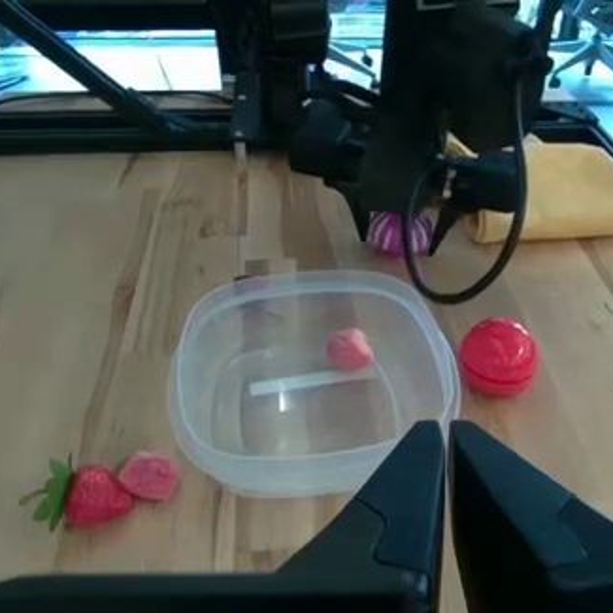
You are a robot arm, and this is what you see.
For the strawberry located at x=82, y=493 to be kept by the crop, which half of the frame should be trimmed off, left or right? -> right
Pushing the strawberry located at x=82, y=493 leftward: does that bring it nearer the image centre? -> no
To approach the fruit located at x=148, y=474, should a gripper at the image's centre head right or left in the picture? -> left
